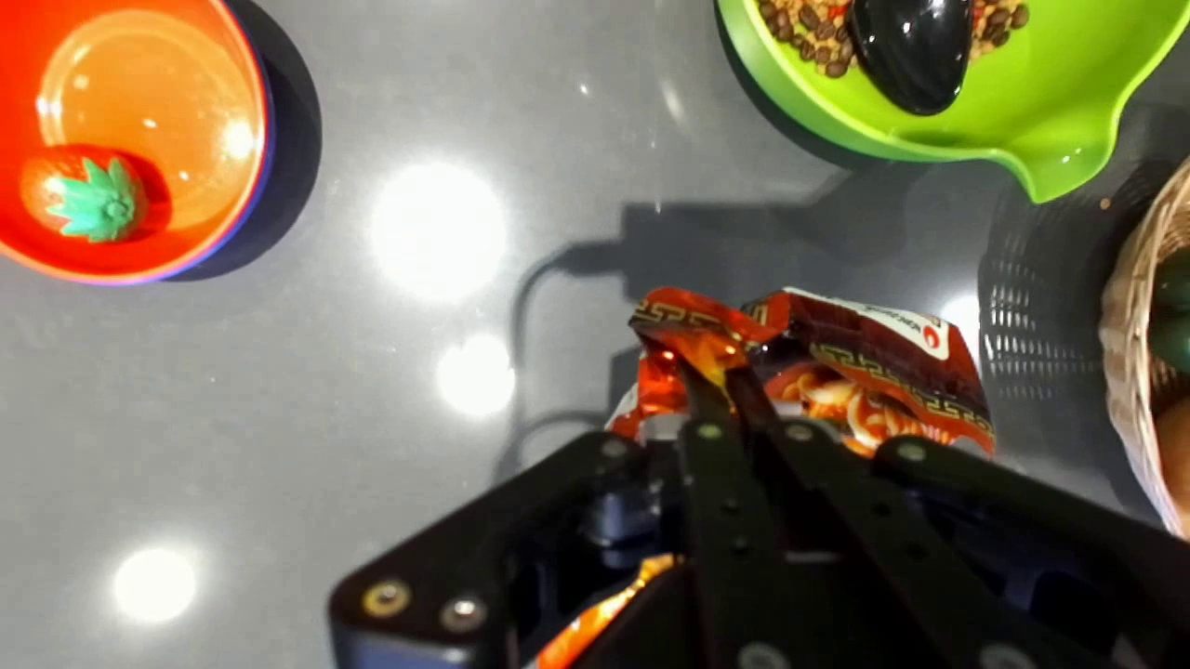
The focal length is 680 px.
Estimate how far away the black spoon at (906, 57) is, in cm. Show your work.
Real span ≈ 4.7 cm
Edge pixels: (860, 57), (968, 57)
Span in pixels = 968 − 860 = 108 px
Distance from the camera = focal length × real span ÷ span in pixels = 680 × 4.7 ÷ 108 = 29.6 cm
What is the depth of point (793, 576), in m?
0.084
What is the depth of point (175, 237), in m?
0.323
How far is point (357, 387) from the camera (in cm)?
34.8
